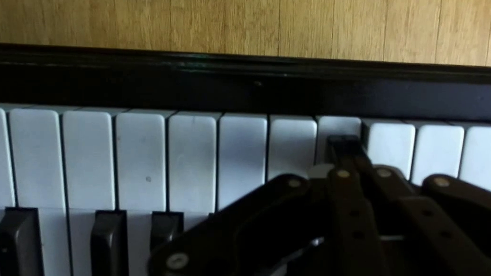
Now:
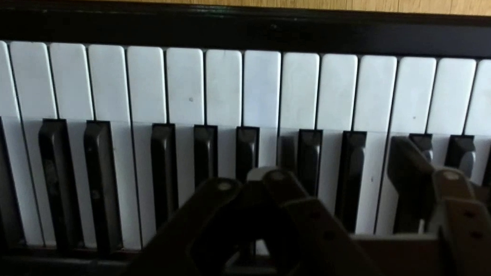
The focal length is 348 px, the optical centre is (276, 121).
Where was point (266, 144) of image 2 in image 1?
hidden
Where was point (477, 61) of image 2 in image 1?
out of view
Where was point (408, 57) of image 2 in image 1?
[427, 123]
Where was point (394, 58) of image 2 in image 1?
[411, 126]
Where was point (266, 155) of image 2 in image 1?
hidden
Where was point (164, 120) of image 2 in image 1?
[111, 206]
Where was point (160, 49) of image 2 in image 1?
[107, 115]
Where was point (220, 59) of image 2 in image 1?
[187, 127]
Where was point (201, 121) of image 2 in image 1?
[161, 207]
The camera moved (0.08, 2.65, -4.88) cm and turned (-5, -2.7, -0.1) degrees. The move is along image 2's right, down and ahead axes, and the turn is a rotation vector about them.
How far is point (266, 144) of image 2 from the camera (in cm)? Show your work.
Same point in image 1: hidden, so can't triangulate
Estimated depth ≈ 22.7 cm
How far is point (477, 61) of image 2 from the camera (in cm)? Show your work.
Same point in image 1: out of view, so can't triangulate
Estimated depth ≈ 21.0 cm
